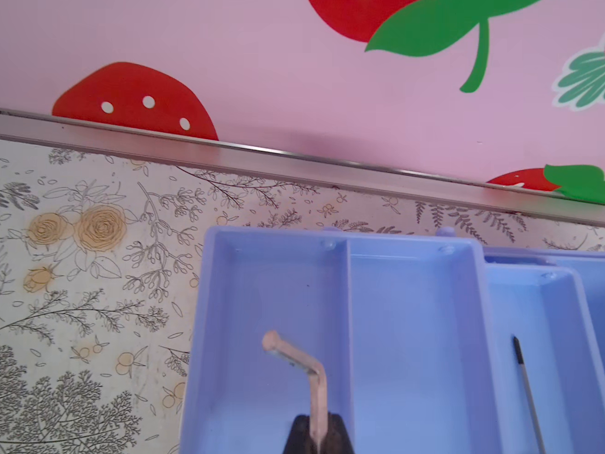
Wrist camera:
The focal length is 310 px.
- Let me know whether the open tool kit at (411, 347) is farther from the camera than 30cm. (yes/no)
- no
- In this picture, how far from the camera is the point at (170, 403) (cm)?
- 22cm
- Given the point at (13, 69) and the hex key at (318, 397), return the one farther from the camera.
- the point at (13, 69)
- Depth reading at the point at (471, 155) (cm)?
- 30cm
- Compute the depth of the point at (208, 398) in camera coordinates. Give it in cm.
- 12cm
